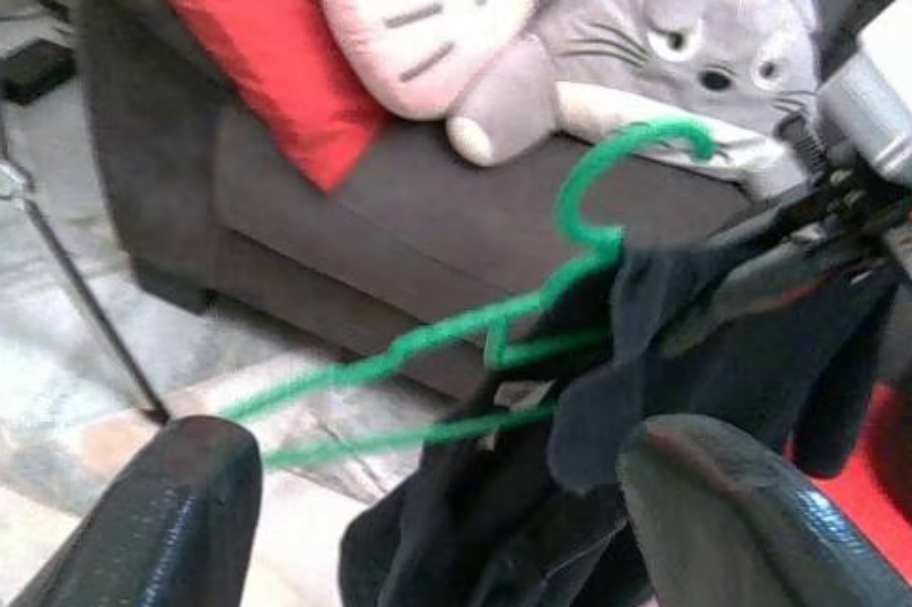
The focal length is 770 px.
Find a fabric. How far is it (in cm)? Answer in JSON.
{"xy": [250, 6], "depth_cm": 78.3}
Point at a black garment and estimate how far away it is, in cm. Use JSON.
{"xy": [491, 577], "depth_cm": 46.7}
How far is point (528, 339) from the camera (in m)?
0.380
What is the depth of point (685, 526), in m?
0.087
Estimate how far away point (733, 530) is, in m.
0.076
